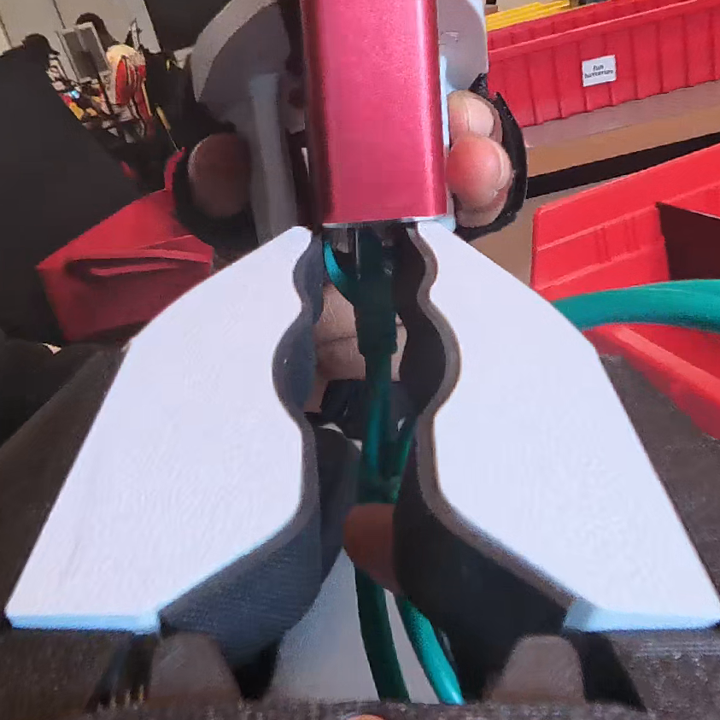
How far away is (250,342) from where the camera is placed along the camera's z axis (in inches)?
3.81

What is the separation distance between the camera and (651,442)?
0.082 meters

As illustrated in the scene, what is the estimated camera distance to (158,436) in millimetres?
84

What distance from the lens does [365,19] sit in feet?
0.360

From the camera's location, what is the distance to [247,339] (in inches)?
3.85
